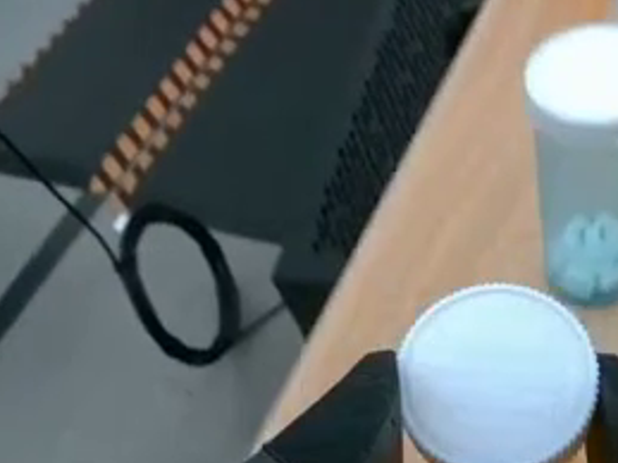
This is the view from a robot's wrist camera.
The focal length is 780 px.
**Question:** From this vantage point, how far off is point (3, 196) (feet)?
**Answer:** Depth: 6.0 feet.

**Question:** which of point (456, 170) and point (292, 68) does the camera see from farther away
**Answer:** Point (292, 68).

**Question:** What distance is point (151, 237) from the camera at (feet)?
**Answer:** It's roughly 5.2 feet from the lens.

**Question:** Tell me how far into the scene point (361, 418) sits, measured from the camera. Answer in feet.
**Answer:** Point (361, 418) sits about 0.3 feet away.

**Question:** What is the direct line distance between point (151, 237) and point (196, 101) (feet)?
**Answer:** Estimated: 1.3 feet.

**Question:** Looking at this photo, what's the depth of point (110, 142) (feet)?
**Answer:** About 6.0 feet from the camera.

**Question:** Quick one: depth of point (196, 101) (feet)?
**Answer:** Point (196, 101) sits about 6.0 feet away.

